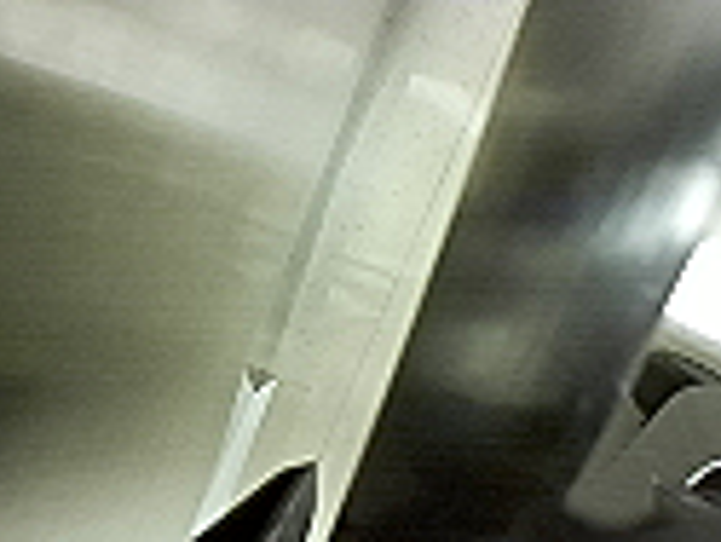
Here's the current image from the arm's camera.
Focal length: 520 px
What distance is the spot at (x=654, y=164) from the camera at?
Approximately 9.7 cm
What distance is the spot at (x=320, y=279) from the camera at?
Approximately 84.5 cm
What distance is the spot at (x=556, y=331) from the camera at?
Approximately 10.6 cm
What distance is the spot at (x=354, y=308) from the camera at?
Approximately 84.9 cm
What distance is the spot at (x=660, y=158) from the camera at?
Approximately 9.7 cm
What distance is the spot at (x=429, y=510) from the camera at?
Approximately 12.0 cm
